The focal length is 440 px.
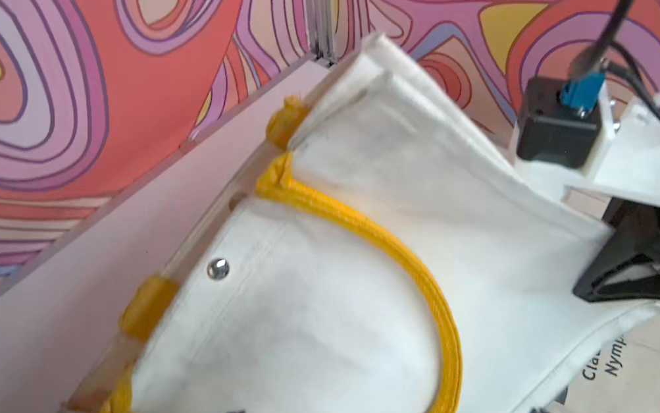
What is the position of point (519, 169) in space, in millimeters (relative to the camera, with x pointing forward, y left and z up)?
(198, -90, 16)

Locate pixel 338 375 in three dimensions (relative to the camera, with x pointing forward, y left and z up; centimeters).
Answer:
(21.8, -0.6, -7.6)

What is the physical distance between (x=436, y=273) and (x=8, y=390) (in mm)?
460

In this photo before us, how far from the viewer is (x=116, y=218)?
60.2cm

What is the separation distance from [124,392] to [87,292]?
0.388 metres

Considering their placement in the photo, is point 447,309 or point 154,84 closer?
point 447,309

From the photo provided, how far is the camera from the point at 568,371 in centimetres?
26.6

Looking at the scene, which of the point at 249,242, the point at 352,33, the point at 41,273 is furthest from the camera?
the point at 352,33

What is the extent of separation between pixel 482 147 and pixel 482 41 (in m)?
0.509

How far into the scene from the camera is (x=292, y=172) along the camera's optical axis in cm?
19.6

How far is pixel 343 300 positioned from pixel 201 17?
538 mm

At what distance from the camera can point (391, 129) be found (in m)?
0.177

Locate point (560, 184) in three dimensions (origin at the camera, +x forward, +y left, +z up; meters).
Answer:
(0.199, -0.111, 0.010)

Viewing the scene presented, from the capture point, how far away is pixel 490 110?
68.3cm

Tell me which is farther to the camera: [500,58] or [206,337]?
[500,58]

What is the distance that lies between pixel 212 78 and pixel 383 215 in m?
0.549

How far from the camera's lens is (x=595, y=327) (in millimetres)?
264

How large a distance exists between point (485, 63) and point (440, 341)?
0.521 m

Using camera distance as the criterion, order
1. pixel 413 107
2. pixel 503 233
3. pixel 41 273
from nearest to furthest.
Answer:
pixel 413 107, pixel 503 233, pixel 41 273

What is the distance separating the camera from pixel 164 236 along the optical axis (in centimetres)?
57.8

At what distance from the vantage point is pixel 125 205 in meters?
0.614

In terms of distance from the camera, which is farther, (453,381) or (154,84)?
(154,84)

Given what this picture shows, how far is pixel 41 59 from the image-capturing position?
50.8cm
